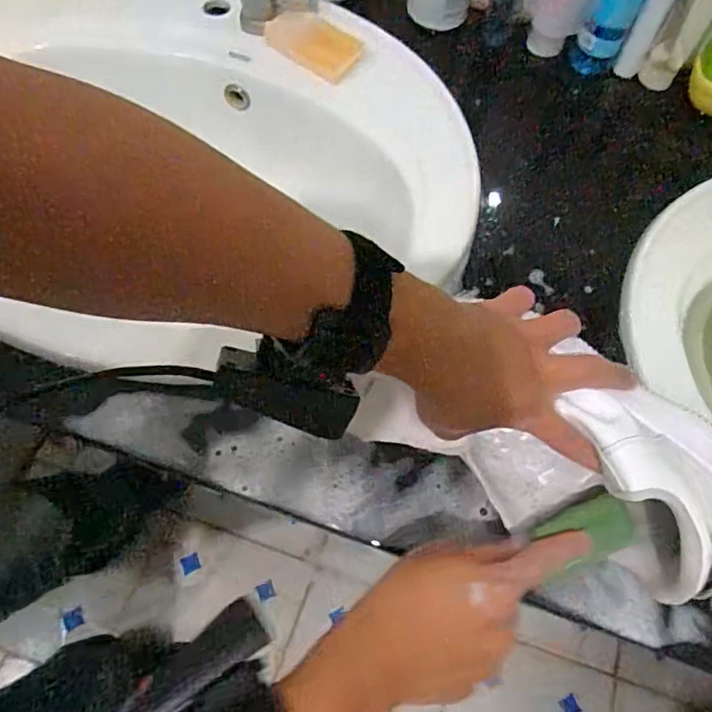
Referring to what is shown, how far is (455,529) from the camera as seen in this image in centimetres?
42.5

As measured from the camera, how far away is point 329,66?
0.571 m

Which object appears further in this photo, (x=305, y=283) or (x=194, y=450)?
(x=194, y=450)

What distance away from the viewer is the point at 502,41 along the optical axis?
0.611m

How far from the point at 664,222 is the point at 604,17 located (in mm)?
216

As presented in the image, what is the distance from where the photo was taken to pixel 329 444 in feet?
1.465

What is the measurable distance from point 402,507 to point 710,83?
1.633ft

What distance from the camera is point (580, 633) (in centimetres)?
109.0

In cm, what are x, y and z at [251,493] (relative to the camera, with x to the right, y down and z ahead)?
(-7.5, 9.9, 43.5)

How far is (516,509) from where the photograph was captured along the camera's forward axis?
42.7 cm

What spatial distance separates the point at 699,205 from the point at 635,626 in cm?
36.2

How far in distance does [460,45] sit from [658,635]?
1.953 feet

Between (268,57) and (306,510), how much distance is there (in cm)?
44.0

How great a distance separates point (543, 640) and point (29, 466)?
3.275 ft

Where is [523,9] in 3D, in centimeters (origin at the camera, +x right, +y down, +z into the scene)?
(17.6, -36.5, 57.9)

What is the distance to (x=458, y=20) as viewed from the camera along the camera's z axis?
23.93 inches

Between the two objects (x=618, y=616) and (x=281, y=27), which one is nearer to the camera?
(x=618, y=616)

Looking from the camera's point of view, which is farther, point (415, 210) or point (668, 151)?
point (668, 151)

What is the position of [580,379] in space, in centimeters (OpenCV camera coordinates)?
(14.2, 1.4, 35.8)

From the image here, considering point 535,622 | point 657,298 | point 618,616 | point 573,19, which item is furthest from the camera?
point 535,622

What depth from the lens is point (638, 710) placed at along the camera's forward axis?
1045mm

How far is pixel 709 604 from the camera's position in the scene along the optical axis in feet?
1.345

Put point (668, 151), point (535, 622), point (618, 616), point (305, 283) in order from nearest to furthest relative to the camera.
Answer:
point (305, 283)
point (618, 616)
point (668, 151)
point (535, 622)
